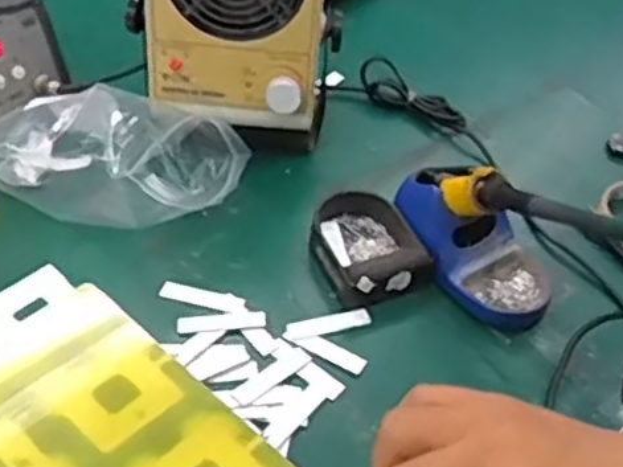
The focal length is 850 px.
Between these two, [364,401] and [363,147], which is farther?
[363,147]

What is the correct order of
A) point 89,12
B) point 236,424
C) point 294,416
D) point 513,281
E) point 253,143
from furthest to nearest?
point 89,12 > point 253,143 > point 513,281 > point 294,416 > point 236,424

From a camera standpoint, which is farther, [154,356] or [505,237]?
[505,237]

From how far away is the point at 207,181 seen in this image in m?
0.705

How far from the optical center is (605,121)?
84.0 cm

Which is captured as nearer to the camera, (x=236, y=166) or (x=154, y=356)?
(x=154, y=356)

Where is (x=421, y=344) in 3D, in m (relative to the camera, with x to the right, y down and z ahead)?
(0.082, 0.082, 0.629)

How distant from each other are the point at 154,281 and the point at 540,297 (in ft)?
0.984

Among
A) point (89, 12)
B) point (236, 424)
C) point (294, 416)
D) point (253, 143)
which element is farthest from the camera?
point (89, 12)

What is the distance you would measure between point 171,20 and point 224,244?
18.2cm

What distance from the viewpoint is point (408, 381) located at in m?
0.607

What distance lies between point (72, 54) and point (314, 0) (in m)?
0.505

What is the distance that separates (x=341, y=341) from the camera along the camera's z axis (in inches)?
24.90

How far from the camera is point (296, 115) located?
71.3 centimetres

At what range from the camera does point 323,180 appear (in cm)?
74.8

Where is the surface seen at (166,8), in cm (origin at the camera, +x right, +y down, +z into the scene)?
(-11.4, -17.7, 67.4)

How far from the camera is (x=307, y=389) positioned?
59.9 centimetres

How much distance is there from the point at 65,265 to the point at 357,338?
229 mm

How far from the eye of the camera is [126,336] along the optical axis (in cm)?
45.4

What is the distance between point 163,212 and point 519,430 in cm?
37.5

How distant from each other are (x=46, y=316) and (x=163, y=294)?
7.51 inches

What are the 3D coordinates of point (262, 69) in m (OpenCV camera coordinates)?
(-0.040, -0.134, 0.696)

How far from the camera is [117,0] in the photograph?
3.447ft
